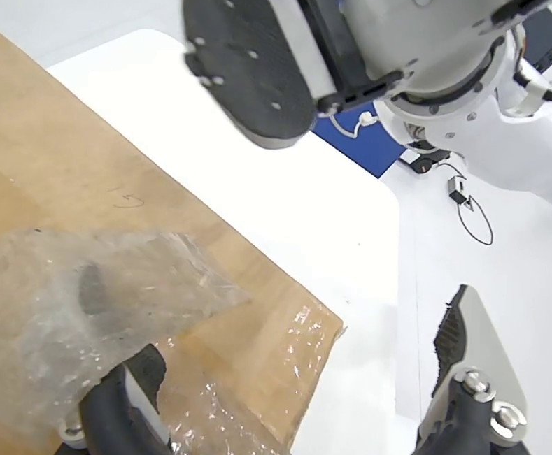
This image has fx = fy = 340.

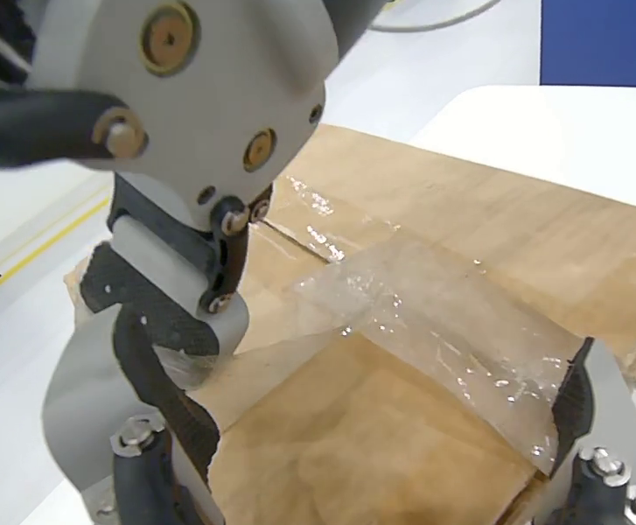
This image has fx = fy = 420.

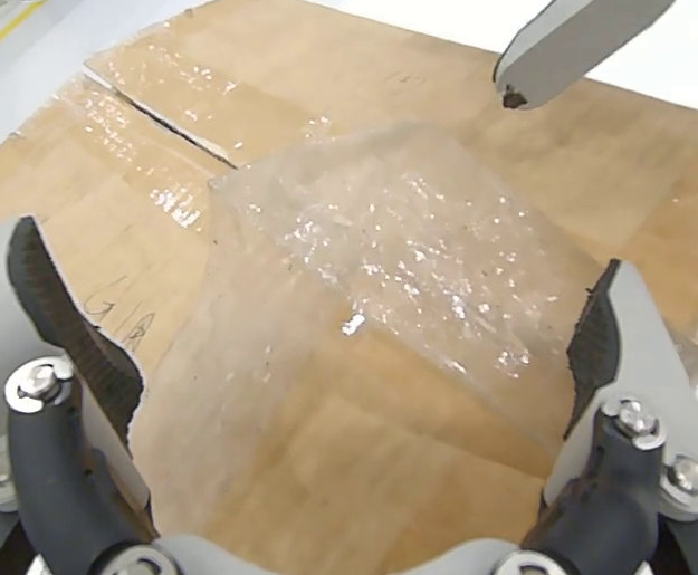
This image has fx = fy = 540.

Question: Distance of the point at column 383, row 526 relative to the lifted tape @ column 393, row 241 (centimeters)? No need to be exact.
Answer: 8 centimeters.

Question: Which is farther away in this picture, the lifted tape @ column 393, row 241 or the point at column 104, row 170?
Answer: The point at column 104, row 170.

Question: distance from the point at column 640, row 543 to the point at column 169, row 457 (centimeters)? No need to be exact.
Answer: 13 centimeters.

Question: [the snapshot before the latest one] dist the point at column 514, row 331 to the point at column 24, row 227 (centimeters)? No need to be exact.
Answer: 293 centimeters.

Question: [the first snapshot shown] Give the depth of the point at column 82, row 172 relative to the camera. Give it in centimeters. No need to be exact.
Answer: 19 centimeters.

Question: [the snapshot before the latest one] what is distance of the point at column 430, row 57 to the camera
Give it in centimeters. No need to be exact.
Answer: 293 centimeters.

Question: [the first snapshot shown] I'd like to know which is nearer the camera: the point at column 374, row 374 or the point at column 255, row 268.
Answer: The point at column 255, row 268.

